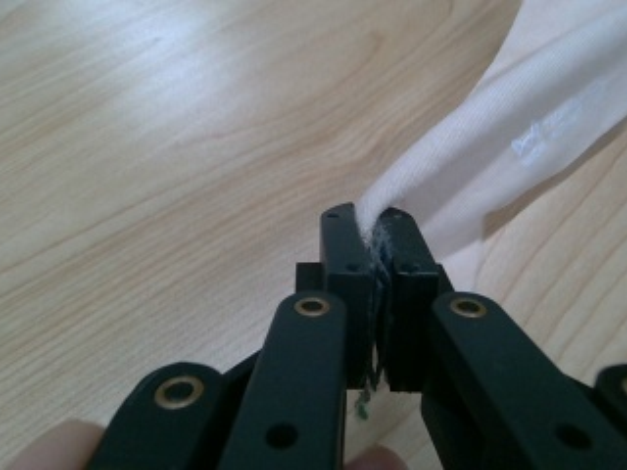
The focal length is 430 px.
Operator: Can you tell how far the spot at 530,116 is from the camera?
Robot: Approximately 11.8 centimeters.
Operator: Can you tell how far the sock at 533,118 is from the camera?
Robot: Approximately 12.1 centimeters.
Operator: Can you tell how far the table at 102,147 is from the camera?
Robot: Approximately 15.6 centimeters.
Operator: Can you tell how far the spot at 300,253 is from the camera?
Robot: Approximately 13.3 centimeters.
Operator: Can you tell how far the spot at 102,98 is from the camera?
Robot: Approximately 16.7 centimeters.
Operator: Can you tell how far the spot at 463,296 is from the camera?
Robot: Approximately 7.4 centimeters.
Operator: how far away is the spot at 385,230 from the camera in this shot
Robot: It's roughly 9.2 centimeters from the lens.
